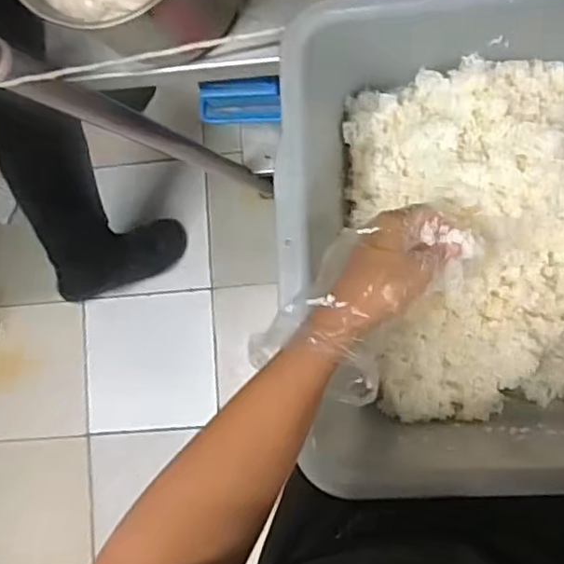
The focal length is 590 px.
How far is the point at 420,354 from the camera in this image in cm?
58.6

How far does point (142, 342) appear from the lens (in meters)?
1.457

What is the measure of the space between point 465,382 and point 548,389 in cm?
8.8

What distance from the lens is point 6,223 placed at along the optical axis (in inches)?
60.89

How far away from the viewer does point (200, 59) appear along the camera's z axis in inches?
24.22

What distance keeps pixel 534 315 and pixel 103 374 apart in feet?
3.708

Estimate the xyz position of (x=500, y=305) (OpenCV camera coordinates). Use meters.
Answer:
(0.216, 0.023, 0.552)

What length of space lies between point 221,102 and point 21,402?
1121mm

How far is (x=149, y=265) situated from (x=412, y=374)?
2.998 feet

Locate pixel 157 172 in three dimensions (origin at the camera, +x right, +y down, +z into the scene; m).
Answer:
(-0.253, -0.240, 1.346)

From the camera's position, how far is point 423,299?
558mm

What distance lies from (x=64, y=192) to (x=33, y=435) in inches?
27.98

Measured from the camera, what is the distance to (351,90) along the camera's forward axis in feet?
2.023

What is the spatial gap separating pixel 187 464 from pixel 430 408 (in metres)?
0.303

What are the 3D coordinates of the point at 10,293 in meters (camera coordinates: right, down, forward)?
(-0.620, 0.019, 1.577)

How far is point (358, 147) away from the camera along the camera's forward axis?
1.951 ft

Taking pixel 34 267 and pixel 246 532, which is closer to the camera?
pixel 246 532

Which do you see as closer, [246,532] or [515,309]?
[246,532]

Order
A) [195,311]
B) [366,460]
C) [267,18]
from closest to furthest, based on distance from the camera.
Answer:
[366,460], [267,18], [195,311]

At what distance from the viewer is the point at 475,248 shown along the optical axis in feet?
1.441

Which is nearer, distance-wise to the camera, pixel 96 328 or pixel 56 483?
pixel 96 328

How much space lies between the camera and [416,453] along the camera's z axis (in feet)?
1.712

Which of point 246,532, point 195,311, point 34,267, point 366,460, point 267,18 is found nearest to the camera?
point 246,532
